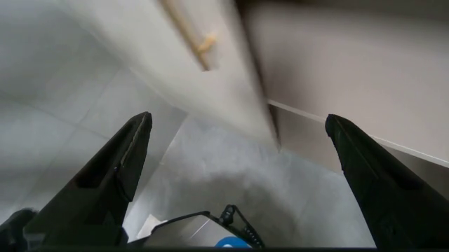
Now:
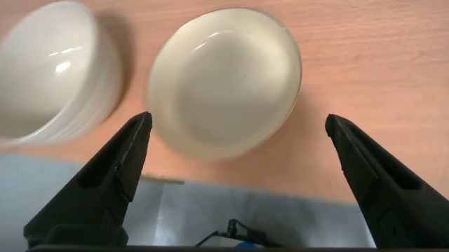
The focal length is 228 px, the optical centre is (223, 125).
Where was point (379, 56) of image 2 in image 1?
out of view
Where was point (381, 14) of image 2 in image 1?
out of view
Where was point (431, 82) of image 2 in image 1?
out of view
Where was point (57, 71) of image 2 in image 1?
out of view
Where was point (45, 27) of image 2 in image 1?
out of view
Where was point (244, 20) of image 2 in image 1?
out of view
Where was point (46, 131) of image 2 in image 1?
out of view
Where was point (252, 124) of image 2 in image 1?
out of view
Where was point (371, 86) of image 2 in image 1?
out of view
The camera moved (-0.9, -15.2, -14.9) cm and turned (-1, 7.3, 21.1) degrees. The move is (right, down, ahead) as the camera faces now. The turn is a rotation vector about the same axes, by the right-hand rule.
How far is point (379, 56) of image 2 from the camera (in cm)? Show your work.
Same point in image 1: out of view, so can't triangulate
Estimated depth ~ 19.0 cm
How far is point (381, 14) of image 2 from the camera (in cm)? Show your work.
Same point in image 1: out of view, so can't triangulate
Estimated depth ~ 20.3 cm
